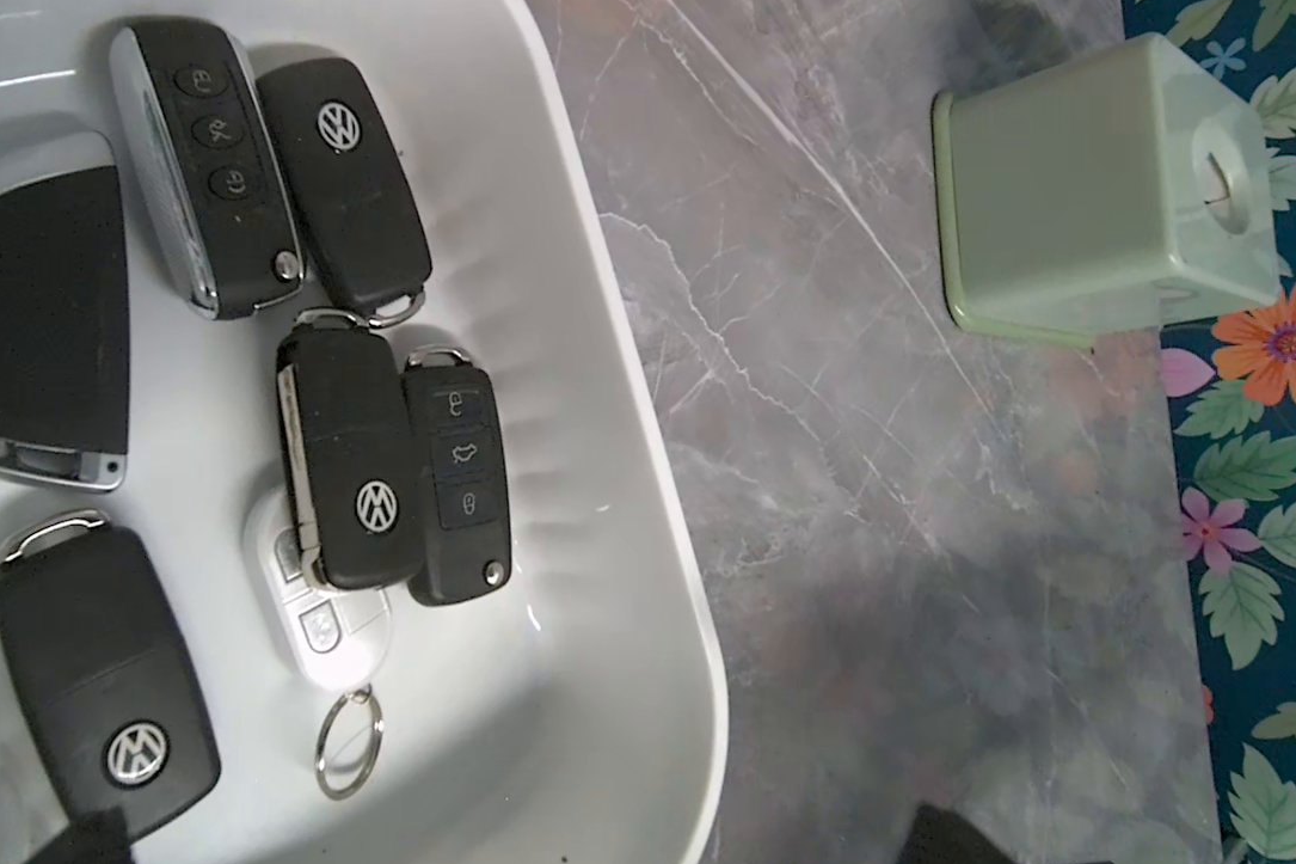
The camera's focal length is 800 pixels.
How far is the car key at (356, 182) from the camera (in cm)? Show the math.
Physical size ~ 3.2 cm
Opposite edges: (294, 204), (402, 167)
Size in pixels = sqrt((402 - 294)**2 + (204 - 167)**2) = 114 px
Distance = focal length * physical size / size in pixels = 800 * 3.2 / 114 = 22.5 cm
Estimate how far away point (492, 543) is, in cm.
23.5
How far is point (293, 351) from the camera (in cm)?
20.3
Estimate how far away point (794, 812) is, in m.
0.327
